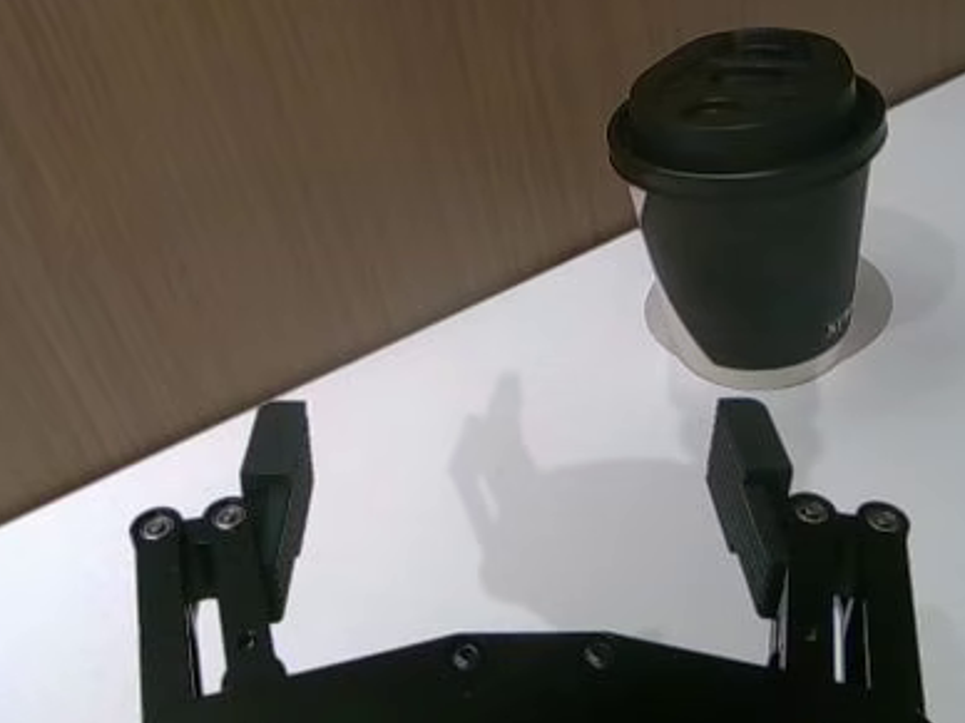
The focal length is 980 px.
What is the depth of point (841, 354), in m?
0.354
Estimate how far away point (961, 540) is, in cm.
27.7
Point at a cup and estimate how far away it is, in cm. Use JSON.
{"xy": [744, 140], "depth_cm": 29.1}
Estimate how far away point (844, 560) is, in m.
0.151
